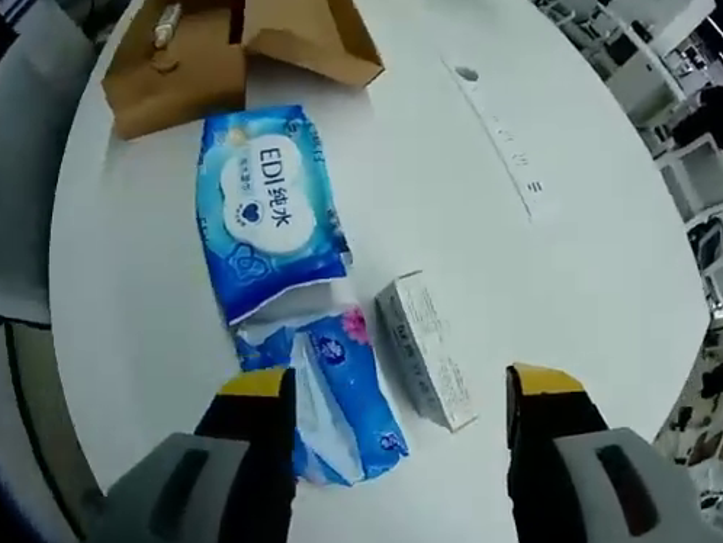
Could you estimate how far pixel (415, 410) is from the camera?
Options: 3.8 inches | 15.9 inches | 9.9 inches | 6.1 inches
9.9 inches

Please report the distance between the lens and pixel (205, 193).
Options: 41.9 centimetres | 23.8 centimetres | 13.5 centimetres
23.8 centimetres

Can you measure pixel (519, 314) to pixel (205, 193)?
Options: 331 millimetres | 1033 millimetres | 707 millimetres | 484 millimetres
331 millimetres

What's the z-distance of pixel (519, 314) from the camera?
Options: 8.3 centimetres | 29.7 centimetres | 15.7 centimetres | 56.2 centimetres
29.7 centimetres

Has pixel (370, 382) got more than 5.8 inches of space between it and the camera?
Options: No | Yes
Yes

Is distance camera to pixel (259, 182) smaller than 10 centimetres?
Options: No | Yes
No

